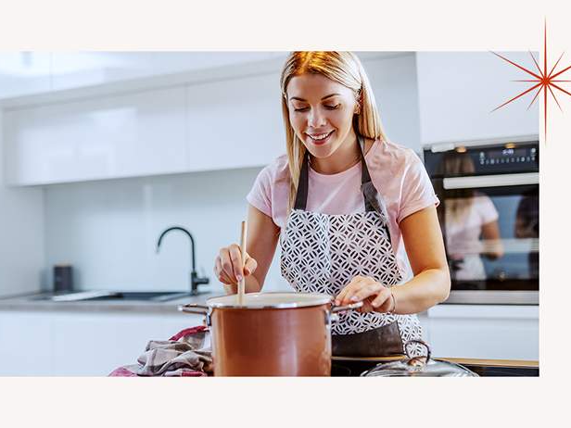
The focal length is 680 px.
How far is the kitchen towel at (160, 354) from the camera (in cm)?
95.7
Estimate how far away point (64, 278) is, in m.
2.977
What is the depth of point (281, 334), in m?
0.806
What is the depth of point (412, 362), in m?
0.867
